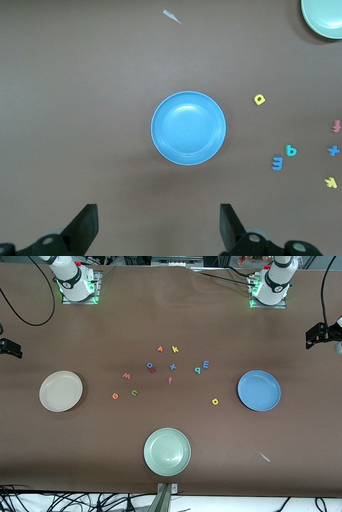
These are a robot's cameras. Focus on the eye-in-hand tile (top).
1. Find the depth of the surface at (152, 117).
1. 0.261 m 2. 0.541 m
2. 0.541 m
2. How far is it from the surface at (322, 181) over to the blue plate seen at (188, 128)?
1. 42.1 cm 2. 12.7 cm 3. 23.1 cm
1. 42.1 cm
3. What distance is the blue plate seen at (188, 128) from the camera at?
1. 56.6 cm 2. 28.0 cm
1. 56.6 cm
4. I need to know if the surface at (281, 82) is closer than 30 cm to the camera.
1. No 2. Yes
1. No
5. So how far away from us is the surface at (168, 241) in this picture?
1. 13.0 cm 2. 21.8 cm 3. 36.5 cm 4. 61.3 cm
4. 61.3 cm
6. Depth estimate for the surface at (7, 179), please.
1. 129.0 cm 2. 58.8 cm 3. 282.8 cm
2. 58.8 cm
